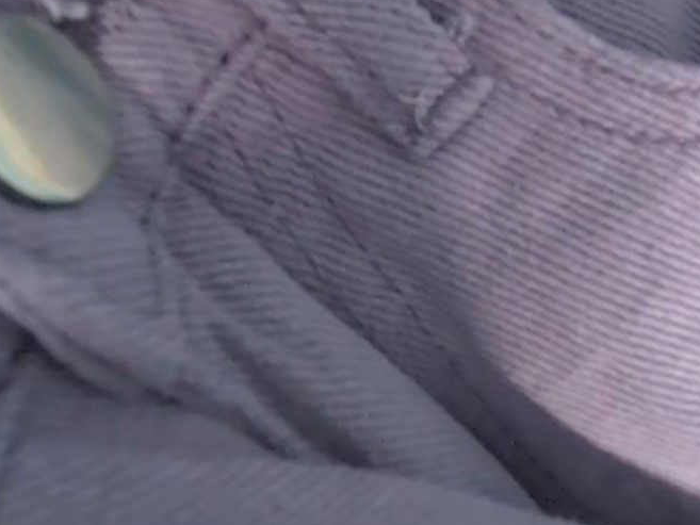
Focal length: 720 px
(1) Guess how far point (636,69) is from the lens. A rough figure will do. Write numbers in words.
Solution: nine centimetres
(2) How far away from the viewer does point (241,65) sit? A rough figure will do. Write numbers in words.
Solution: eight centimetres
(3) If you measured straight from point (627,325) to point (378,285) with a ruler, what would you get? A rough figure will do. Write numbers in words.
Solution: four centimetres
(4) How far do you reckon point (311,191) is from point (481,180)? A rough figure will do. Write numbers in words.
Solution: two centimetres
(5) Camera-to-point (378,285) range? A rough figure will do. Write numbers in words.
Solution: ten centimetres
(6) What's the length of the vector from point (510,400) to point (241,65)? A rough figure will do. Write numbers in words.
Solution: six centimetres
